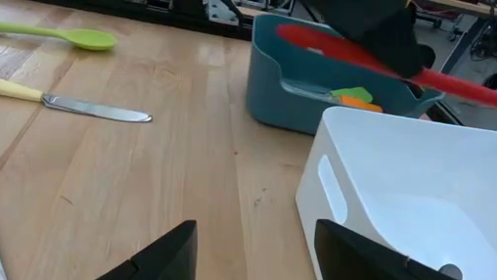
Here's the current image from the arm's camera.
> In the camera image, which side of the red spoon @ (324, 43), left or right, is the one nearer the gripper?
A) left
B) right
A) left
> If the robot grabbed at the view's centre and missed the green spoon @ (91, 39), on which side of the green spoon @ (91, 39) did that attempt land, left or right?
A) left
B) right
B) right
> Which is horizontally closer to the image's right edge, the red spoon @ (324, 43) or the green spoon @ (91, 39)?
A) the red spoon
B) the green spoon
A) the red spoon
